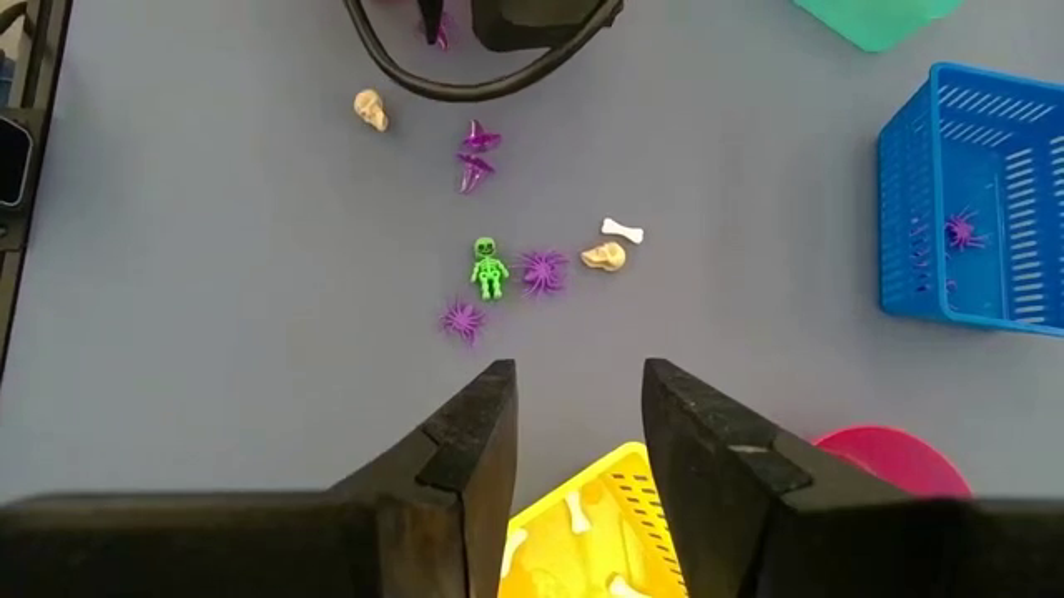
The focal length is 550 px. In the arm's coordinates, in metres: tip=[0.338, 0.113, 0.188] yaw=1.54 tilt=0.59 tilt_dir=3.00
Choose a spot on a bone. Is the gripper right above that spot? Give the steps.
Bone: pixel (610, 226)
Going straight down, the gripper lands at: (526, 410)
Error right in the image ≈ 0.049 m
Error up in the image ≈ 0.106 m
Image right, in the arm's axes = (cos(yaw), sin(yaw)) = (cos(1.54), sin(1.54)) = (0.031, 1.000)
Image up, in the arm's axes = (-sin(yaw), cos(yaw)) = (-1.000, 0.031)
Move = error right × image right + error up × image up = 0.049 × (0.031, 1.000) + 0.106 × (-1.000, 0.031) = (-0.104, 0.052) m
New position = tip + move = (0.338, 0.113) + (-0.104, 0.052) = (0.234, 0.165) m
Length of the move = √((-0.104)² + 0.052²) = 0.116 m
Lined up (within 0.02 m)? 0.116 ≥ 0.02, so no
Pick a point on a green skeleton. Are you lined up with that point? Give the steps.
Green skeleton: pixel (489, 271)
Going straight down, the gripper lands at: (526, 410)
Error right in the image ≈ -0.021 m
Error up in the image ≈ 0.073 m
Image right, in the arm's axes = (cos(yaw), sin(yaw)) = (cos(1.54), sin(1.54)) = (0.031, 1.000)
Image up, in the arm's axes = (-sin(yaw), cos(yaw)) = (-1.000, 0.031)
Move = error right × image right + error up × image up = -0.021 × (0.031, 1.000) + 0.073 × (-1.000, 0.031) = (-0.074, -0.019) m
New position = tip + move = (0.338, 0.113) + (-0.074, -0.019) = (0.264, 0.094) m
Length of the move = √((-0.074)² + (-0.019)²) = 0.076 m
Lined up (within 0.02 m)? 0.076 ≥ 0.02, so no
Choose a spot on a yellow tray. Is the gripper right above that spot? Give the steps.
Yellow tray: pixel (589, 550)
Going straight down, the gripper lands at: (526, 410)
Error right in the image ≈ 0.034 m
Error up in the image ≈ -0.073 m
Image right, in the arm's axes = (cos(yaw), sin(yaw)) = (cos(1.54), sin(1.54)) = (0.031, 1.000)
Image up, in the arm's axes = (-sin(yaw), cos(yaw)) = (-1.000, 0.031)
Move = error right × image right + error up × image up = 0.034 × (0.031, 1.000) + (-0.073) × (-1.000, 0.031) = (0.074, 0.032) m
New position = tip + move = (0.338, 0.113) + (0.074, 0.032) = (0.412, 0.145) m
Length of the move = √(0.074² + 0.032²) = 0.081 m
Lined up (within 0.02 m)? 0.081 ≥ 0.02, so no
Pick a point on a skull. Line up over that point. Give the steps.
Skull: pixel (368, 100)
Going straight down, the gripper lands at: (526, 410)
Error right in the image ≈ -0.093 m
Error up in the image ≈ 0.170 m
Image right, in the arm's axes = (cos(yaw), sin(yaw)) = (cos(1.54), sin(1.54)) = (0.031, 1.000)
Image up, in the arm's axes = (-sin(yaw), cos(yaw)) = (-1.000, 0.031)
Move = error right × image right + error up × image up = -0.093 × (0.031, 1.000) + 0.170 × (-1.000, 0.031) = (-0.173, -0.088) m
New position = tip + move = (0.338, 0.113) + (-0.173, -0.088) = (0.165, 0.025) m
Length of the move = √((-0.173)² + (-0.088)²) = 0.194 m
Lined up to begin with (within 0.02 m)? 0.194 ≥ 0.02, so no
